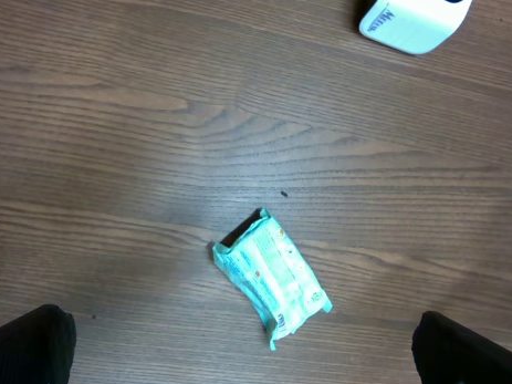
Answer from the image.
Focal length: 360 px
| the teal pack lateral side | right |
